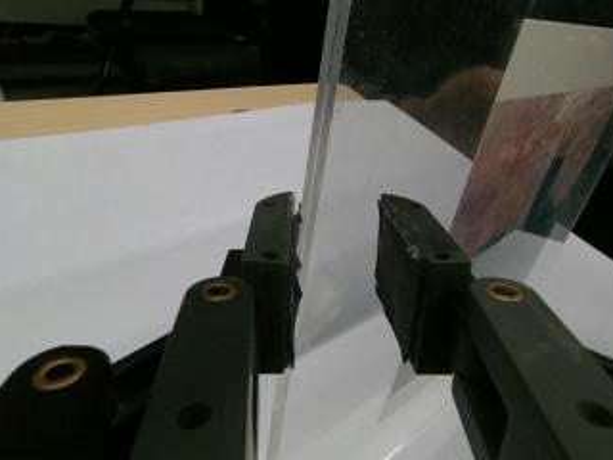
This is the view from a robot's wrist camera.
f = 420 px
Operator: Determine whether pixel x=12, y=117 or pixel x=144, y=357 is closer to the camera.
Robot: pixel x=144, y=357
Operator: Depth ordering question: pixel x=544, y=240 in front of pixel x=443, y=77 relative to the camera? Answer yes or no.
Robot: no
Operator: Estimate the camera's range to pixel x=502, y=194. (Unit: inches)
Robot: 6.9
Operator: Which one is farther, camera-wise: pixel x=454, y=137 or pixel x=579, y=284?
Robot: pixel x=579, y=284
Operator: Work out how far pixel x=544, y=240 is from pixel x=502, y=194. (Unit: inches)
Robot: 3.3
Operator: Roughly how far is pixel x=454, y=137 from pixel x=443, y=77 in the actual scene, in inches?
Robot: 0.9
